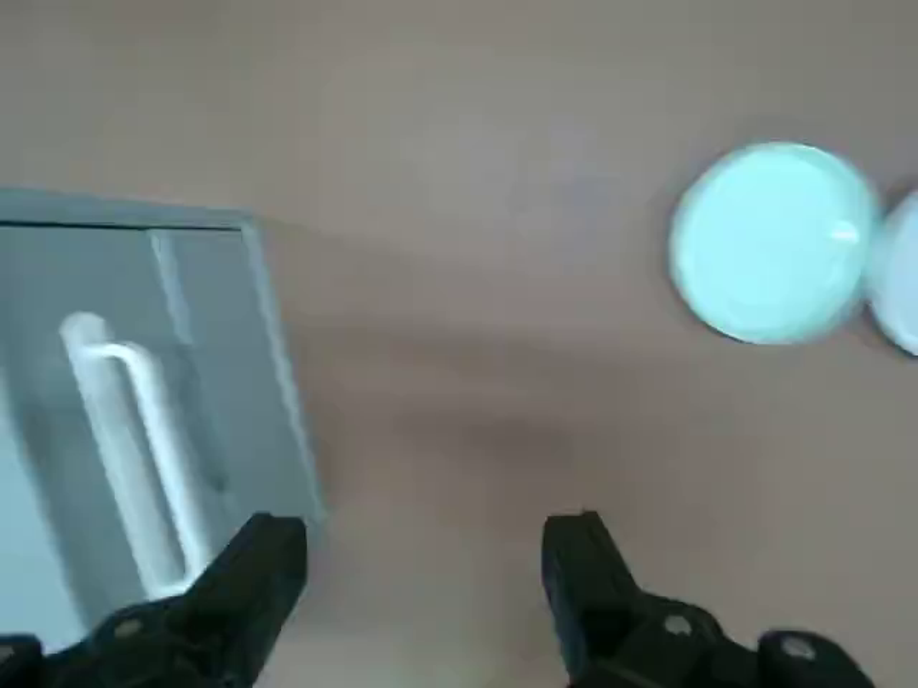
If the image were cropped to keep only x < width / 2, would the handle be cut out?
no
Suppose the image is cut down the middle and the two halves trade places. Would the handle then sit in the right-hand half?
yes
